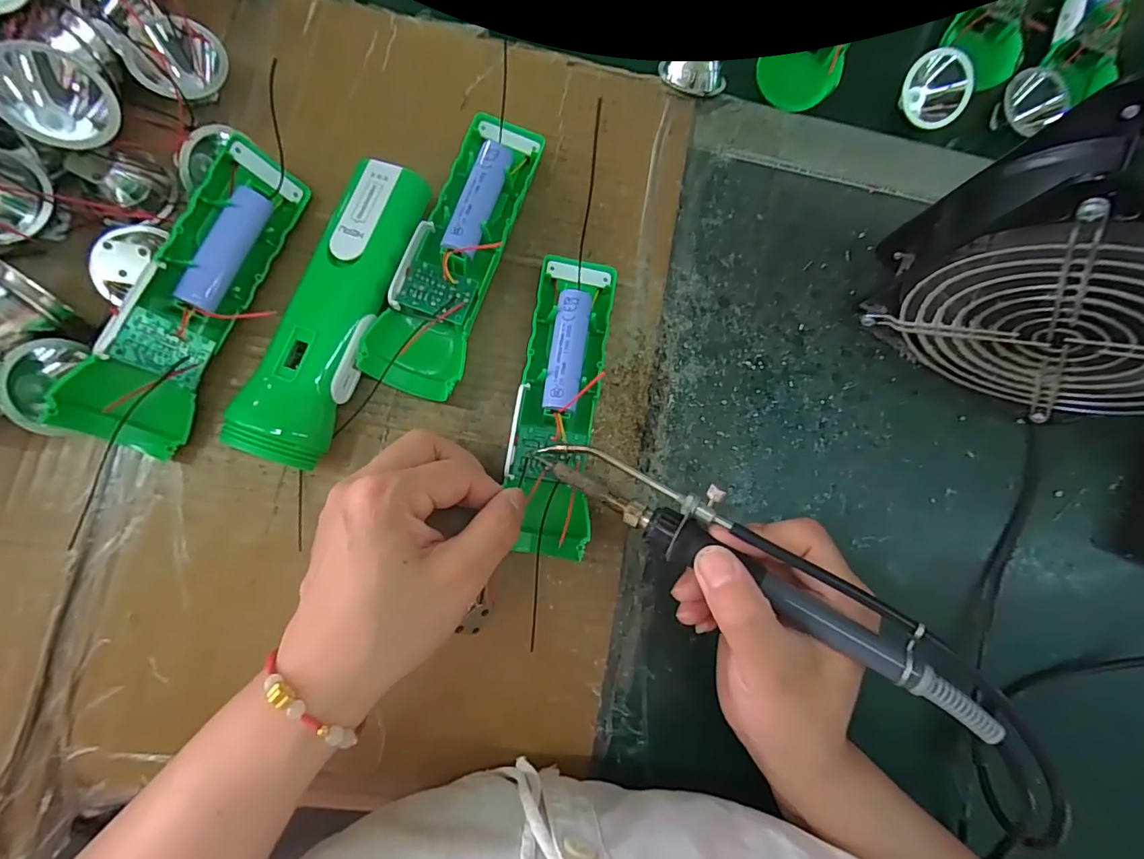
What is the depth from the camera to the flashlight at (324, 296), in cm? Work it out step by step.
Edges: (405, 167), (259, 458)
Physical size across the line of sight: about 16.6 cm
Size in the image = sqrt((405 - 259)^2 + (458 - 167)^2) = 326 px
Focal length: about 510 px
Distance = focal length * physical size / size in the image = 510 * 16.6 / 326 = 26.0 cm
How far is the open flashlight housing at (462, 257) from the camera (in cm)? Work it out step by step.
Edges: (503, 124), (399, 392)
Physical size across the line of sight: about 15.3 cm
Size in the image = sqrt((503 - 399)^2 + (392 - 124)^2) = 287 px
Distance = focal length * physical size / size in the image = 510 * 15.3 / 287 = 27.2 cm
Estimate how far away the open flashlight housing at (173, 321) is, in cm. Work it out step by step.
Edges: (291, 173), (101, 437)
Physical size across the line of sight: about 15.8 cm
Size in the image = sqrt((291 - 101)^2 + (437 - 173)^2) = 325 px
Distance = focal length * physical size / size in the image = 510 * 15.8 / 325 = 24.8 cm
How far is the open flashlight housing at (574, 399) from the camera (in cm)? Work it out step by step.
Edges: (573, 260), (542, 554)
Physical size across the line of sight: about 15.2 cm
Size in the image = sqrt((573 - 542)^2 + (554 - 260)^2) = 296 px
Distance = focal length * physical size / size in the image = 510 * 15.2 / 296 = 26.2 cm
